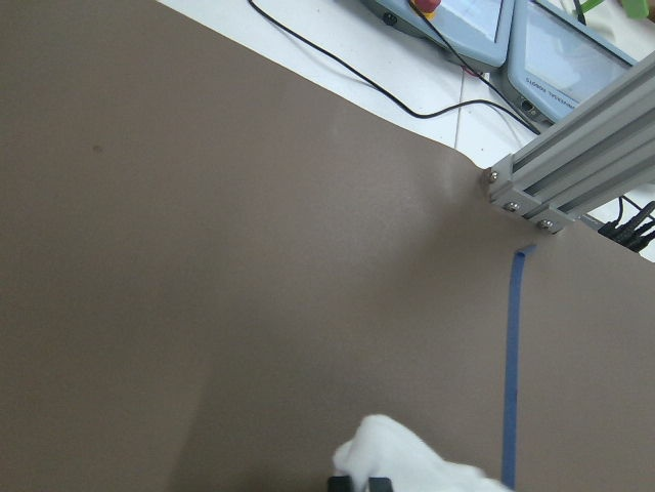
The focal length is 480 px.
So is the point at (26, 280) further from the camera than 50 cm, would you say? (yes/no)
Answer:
No.
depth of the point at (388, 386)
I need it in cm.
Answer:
About 26.4 cm.
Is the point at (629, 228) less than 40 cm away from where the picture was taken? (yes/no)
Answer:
No.
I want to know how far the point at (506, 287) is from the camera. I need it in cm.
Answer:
About 33.1 cm.
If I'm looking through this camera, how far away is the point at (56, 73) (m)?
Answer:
About 0.253 m.
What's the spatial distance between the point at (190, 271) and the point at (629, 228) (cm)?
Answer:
About 46.7 cm.
